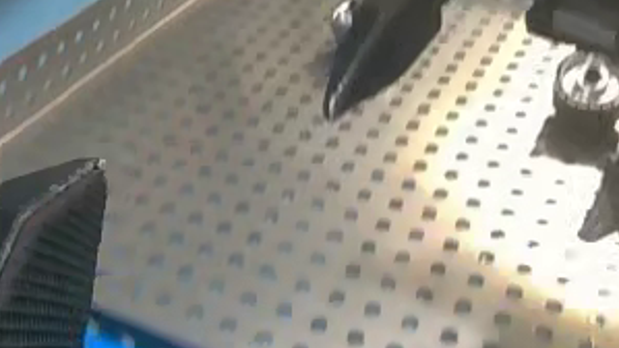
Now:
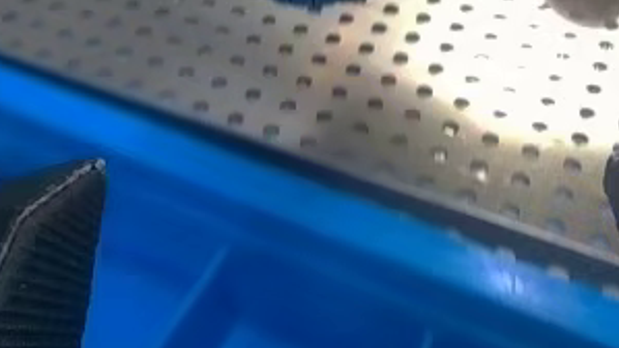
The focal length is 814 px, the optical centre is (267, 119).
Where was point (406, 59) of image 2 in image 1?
[520, 292]
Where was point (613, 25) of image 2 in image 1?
out of view
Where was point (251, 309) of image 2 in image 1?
out of view
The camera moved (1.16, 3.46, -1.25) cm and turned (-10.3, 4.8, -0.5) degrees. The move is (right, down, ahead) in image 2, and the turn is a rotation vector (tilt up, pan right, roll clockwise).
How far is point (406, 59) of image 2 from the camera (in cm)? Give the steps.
Match in image 1: (520, 292)
Lens distortion: small
Corrected for the turn = (520, 292) rotated by (10.3, -4.8, 0.5) degrees = (441, 143)
Disparity in y = 143 - 59 = 84 px
Pixels from centre = 143 - 119 = 24 px
Depth = (focal length · move down - pixels from centre · move ahead) / disparity = (814 · 3.46 - 24 · (-1.25)) / 84 = (2816.44 - (-30)) / 84 = 2846.44 / 84 = 33.9 cm
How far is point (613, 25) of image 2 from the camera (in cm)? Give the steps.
Match in image 1: out of view, so can't triangulate
Estimated depth ≈ 34.5 cm
